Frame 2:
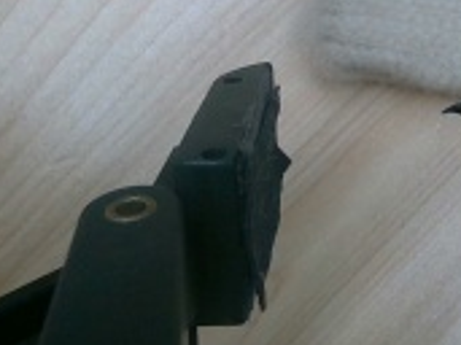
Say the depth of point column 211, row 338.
Approx. 16.0 cm
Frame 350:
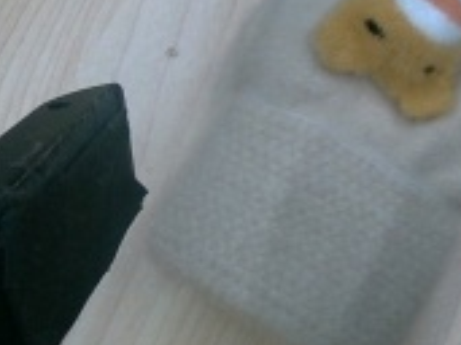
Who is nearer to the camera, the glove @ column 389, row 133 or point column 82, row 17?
The glove @ column 389, row 133
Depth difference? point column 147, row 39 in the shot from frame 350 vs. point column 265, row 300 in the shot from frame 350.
Approx. 6.1 cm
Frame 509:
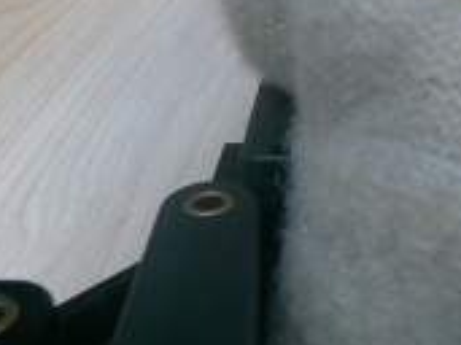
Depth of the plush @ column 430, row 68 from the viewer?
Approx. 6.3 cm
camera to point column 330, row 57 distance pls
Approx. 7.4 cm
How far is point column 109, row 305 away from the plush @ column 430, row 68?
Approx. 5.1 cm
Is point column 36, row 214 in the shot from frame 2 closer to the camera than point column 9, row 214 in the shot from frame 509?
Yes
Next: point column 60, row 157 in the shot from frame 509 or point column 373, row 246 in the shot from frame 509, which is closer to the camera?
Point column 373, row 246 in the shot from frame 509
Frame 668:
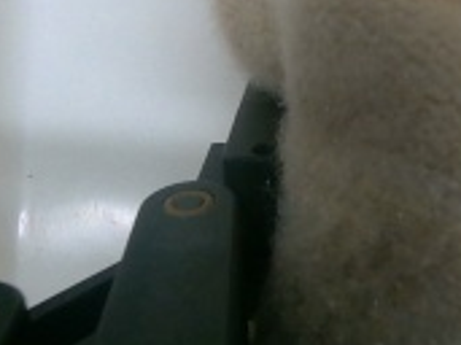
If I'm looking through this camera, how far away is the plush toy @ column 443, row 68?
Approx. 5.8 cm
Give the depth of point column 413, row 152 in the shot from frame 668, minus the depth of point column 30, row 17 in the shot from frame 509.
-21.2 cm
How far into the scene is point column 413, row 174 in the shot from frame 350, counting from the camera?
Approx. 14.6 cm
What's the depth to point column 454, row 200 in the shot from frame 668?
Approx. 5.7 cm
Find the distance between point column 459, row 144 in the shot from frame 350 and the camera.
Approx. 14.8 cm
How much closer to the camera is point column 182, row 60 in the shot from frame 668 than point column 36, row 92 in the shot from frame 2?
4.9 cm
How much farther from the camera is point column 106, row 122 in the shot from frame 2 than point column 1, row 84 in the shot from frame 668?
4.3 cm
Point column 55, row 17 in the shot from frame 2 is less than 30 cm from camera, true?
Yes
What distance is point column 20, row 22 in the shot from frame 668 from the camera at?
Approx. 12.3 cm
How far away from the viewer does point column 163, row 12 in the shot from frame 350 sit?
Approx. 20.8 cm
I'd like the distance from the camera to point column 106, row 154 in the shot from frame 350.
Approx. 9.1 cm
